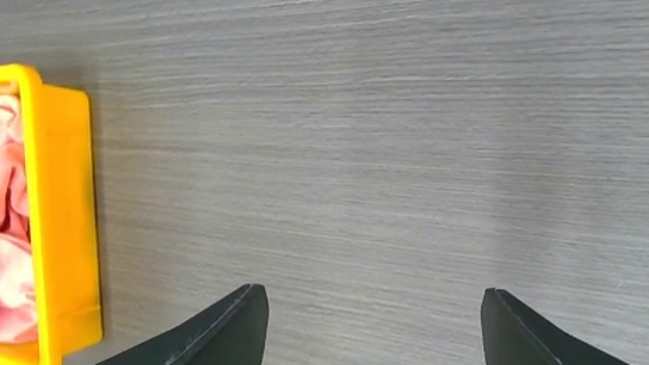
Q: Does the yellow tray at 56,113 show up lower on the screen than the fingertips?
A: No.
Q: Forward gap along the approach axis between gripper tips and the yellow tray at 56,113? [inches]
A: It's 10.4 inches.
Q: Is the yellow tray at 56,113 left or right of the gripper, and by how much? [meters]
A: My estimate is 0.253 meters left.
